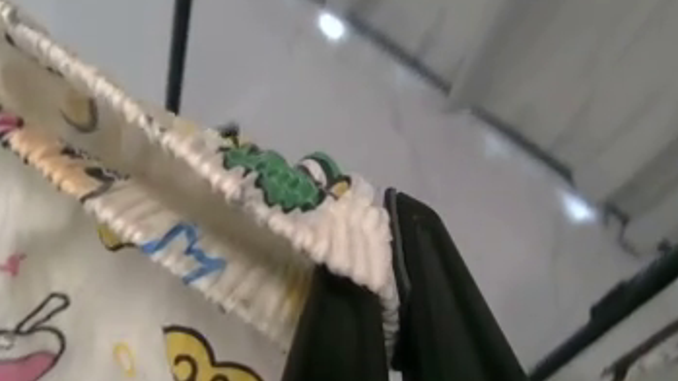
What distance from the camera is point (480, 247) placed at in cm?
136.9

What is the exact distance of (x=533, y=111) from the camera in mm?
1554

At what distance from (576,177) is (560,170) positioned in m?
0.043

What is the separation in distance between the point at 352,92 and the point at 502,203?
1.453 ft

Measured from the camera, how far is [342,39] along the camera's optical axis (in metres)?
1.647

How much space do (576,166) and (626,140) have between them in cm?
13.9

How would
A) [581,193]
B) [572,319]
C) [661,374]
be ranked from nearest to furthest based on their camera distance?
1. [661,374]
2. [572,319]
3. [581,193]

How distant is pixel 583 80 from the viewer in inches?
57.34

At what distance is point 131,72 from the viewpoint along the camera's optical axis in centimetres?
136.9

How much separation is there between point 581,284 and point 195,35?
3.456ft

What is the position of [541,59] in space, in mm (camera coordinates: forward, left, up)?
(1481, -465, 301)

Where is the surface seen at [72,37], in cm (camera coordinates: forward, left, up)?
(138.2, 58.4, 33.3)

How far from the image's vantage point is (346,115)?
1.486 m

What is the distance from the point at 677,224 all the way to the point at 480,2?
2.185 ft

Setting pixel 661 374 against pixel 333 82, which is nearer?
pixel 661 374

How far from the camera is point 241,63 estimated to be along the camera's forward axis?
149.2cm

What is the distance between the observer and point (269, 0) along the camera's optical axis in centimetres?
165.3

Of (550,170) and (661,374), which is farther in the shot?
(550,170)

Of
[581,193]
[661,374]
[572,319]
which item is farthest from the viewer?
[581,193]

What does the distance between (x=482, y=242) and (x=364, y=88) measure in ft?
1.565

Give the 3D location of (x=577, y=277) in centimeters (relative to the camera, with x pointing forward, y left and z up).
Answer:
(140.2, -53.2, -19.5)

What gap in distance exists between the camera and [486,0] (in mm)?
1484
